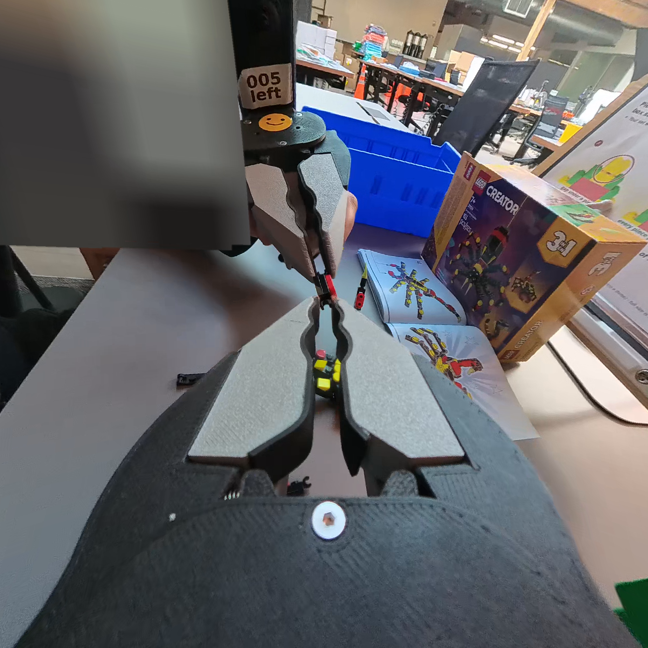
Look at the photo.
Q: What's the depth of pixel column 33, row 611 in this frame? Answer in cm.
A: Seen from the camera, pixel column 33, row 611 lies at a depth of 12.5 cm.
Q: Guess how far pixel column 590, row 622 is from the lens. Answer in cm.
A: Looking through the camera, pixel column 590, row 622 is about 4.1 cm away.
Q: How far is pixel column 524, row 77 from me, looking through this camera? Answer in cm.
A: The camera is separated from pixel column 524, row 77 by 110.8 cm.
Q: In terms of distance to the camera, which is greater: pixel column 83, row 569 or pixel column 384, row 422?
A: Comparing how far pixel column 83, row 569 and pixel column 384, row 422 are from the camera, the farther is pixel column 384, row 422.
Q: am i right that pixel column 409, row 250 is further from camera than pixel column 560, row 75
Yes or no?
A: no
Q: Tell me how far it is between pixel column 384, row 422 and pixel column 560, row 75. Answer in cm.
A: Between pixel column 384, row 422 and pixel column 560, row 75, the distance is 724.7 cm.
